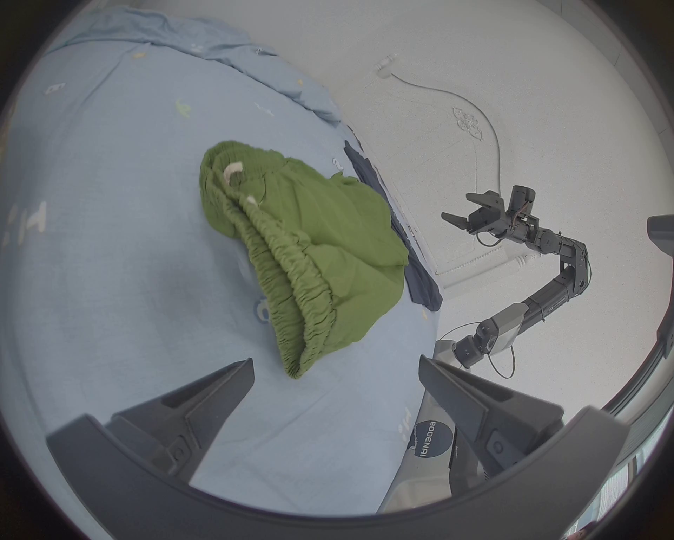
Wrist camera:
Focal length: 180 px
estimated 3D distance, the point at [368, 310] to the point at [489, 280]: 34.1 in
the point at [427, 418] ↔ the point at [171, 277] distance: 16.1 in
sensor-to-point at [480, 138] distance: 23.6 in
